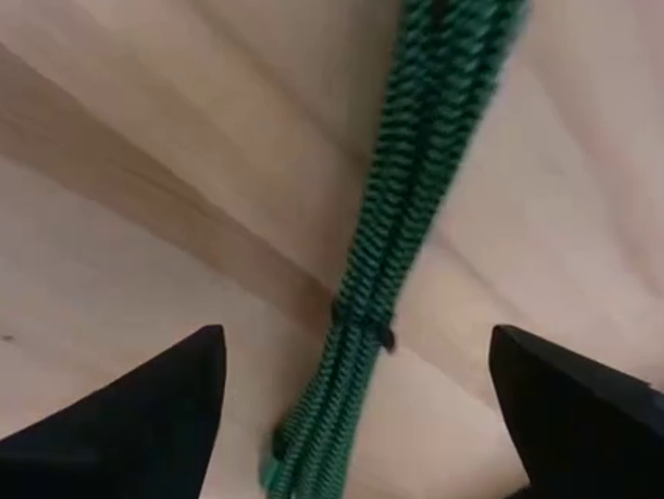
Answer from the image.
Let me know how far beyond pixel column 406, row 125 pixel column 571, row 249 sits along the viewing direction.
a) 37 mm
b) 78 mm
a
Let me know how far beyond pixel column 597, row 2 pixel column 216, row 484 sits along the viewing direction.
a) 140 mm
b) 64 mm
b
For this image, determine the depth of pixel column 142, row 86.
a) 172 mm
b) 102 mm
b
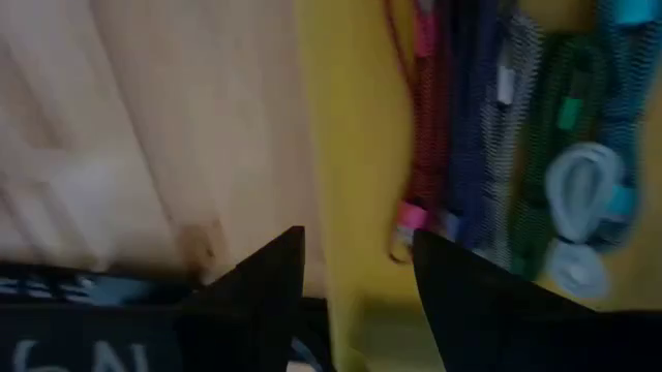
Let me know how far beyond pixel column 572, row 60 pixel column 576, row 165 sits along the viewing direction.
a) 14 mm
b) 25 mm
b
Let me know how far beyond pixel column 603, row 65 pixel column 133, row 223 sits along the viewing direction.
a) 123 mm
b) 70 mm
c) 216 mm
a
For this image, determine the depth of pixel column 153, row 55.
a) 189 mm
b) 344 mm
a
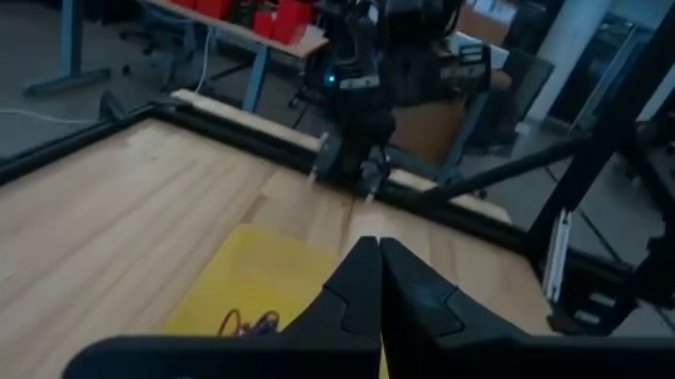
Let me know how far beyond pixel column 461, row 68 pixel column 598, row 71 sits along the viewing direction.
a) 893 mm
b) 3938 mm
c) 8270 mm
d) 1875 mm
b
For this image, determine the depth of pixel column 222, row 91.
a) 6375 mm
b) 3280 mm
b
